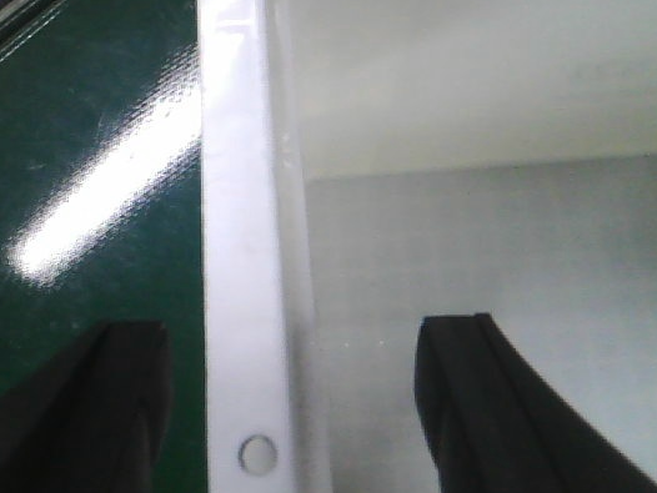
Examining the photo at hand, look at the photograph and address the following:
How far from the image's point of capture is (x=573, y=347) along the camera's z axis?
0.33 m

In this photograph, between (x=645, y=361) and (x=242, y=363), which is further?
(x=645, y=361)

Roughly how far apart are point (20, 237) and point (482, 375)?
314 mm

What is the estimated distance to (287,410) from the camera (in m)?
0.11

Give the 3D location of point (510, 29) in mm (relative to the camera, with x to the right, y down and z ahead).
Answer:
(64, -77, 218)

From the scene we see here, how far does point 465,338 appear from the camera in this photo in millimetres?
106

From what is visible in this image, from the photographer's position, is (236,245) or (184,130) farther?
(184,130)

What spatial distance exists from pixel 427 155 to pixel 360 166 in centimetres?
3.6

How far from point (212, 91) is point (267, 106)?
12mm

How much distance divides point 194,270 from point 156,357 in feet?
0.80

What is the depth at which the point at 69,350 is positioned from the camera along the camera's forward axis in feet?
0.32

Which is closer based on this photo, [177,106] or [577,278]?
[577,278]

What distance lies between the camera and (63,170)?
0.35m

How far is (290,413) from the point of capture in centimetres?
10.6

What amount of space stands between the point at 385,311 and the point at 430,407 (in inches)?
8.81

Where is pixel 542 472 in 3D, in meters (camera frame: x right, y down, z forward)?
(0.025, 0.026, 0.076)

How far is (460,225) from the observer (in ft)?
1.12

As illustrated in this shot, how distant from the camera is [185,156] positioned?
35.6 cm

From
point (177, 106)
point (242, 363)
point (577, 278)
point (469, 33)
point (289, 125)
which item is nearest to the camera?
point (242, 363)

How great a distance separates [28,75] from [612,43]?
0.32 metres

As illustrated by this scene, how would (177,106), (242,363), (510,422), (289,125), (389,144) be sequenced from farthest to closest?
(177,106)
(389,144)
(289,125)
(242,363)
(510,422)

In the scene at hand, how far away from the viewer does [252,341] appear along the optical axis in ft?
0.36

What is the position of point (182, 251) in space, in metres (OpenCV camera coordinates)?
(-0.082, 0.003, 0.342)
